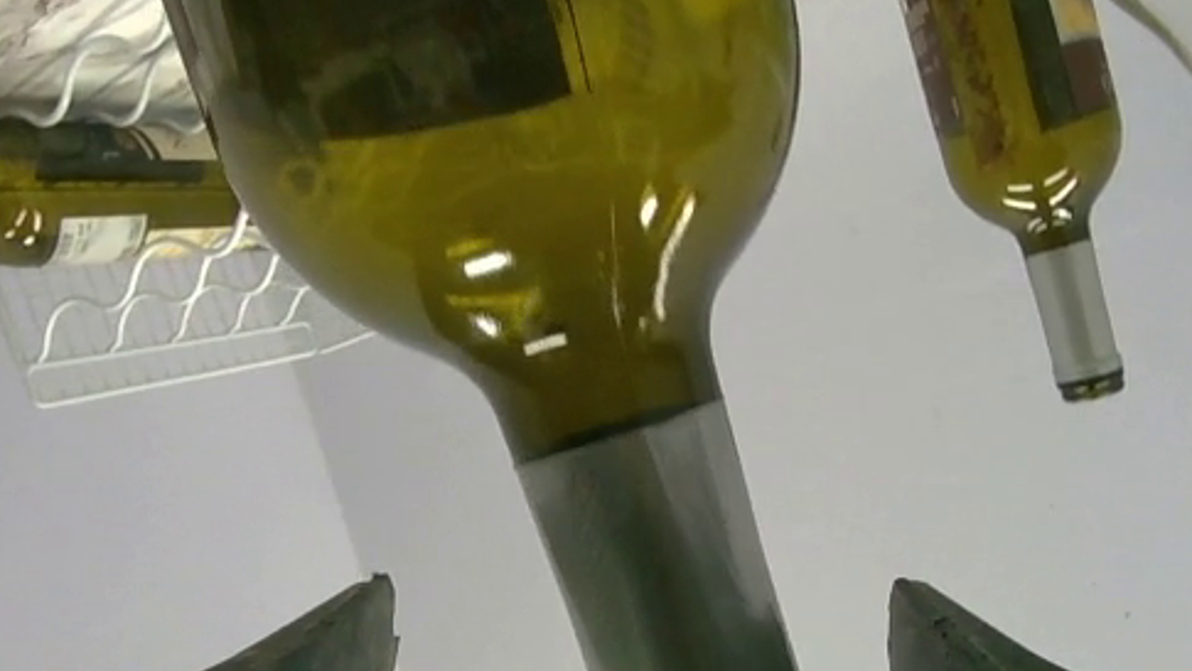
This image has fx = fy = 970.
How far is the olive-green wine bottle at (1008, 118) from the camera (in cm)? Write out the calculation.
Actual size ≈ 7.1 cm
Edges: (939, 137), (1112, 90)
Apparent size = √((1112 − 939)² + (137 − 90)²) = 179 px
Distance from the camera = focal length × actual size / apparent size = 970 × 7.1 / 179 = 38.5 cm
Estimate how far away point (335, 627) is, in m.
0.12
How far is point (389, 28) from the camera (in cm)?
10.1
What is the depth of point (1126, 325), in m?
0.64
